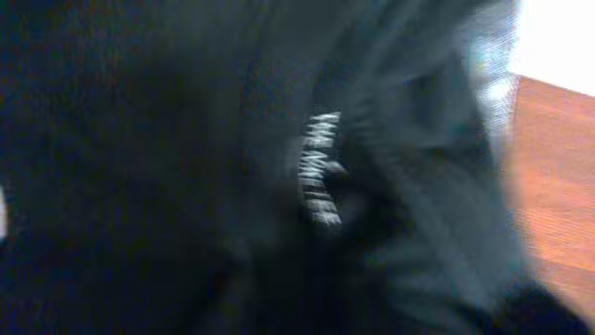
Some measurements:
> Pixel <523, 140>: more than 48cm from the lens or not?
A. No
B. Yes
A
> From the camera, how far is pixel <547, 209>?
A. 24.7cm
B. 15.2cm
A
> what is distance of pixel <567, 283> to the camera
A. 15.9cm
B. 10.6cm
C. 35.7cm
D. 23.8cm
D
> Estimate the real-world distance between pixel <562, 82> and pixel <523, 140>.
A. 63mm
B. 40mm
A
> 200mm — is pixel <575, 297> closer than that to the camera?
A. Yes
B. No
B
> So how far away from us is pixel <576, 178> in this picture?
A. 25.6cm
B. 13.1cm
A
